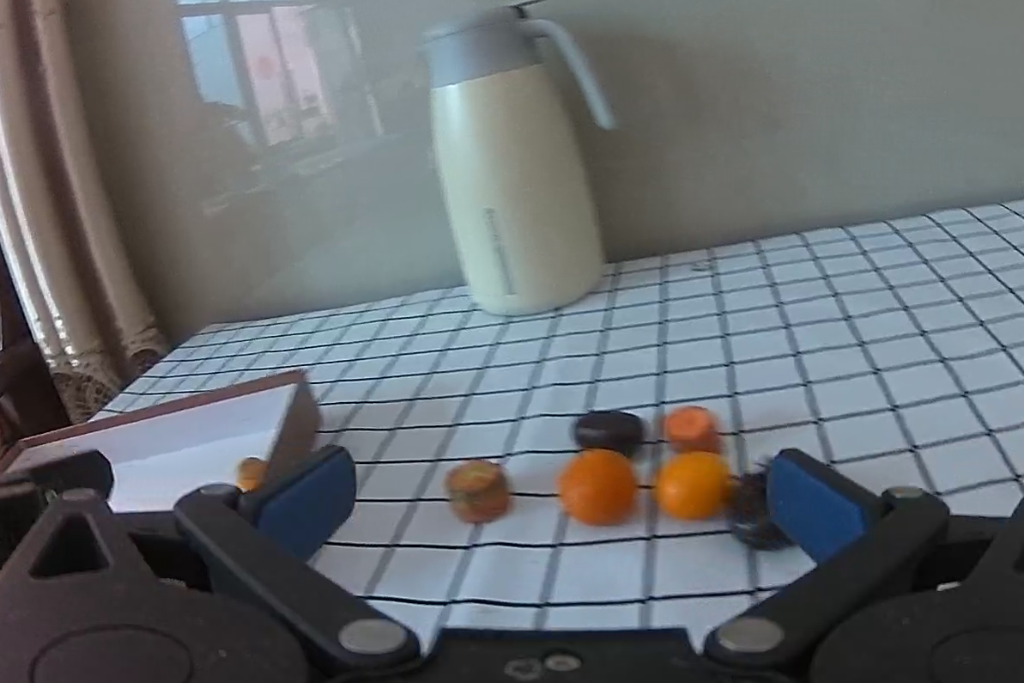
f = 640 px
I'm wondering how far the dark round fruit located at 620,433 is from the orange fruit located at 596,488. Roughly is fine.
2 in
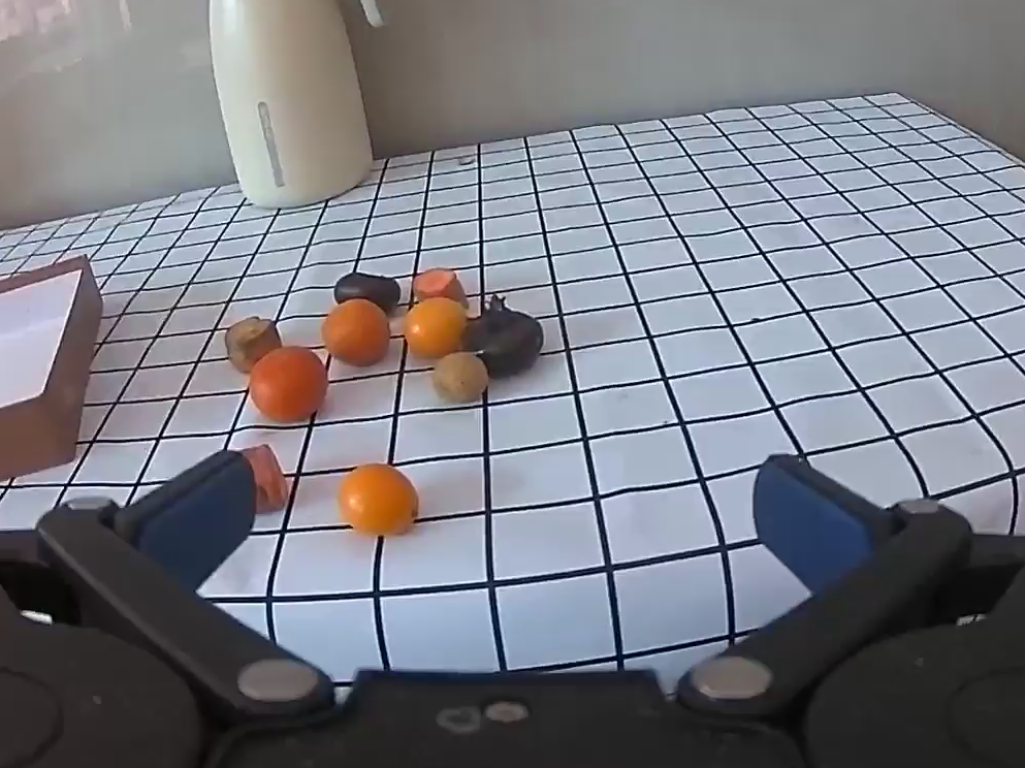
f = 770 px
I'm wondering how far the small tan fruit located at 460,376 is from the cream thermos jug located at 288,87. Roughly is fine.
14 in
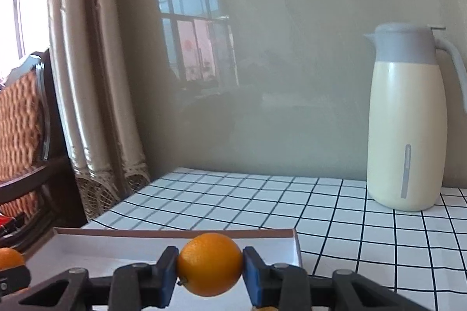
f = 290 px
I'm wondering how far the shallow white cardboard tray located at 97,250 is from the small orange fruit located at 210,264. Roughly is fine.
11 in
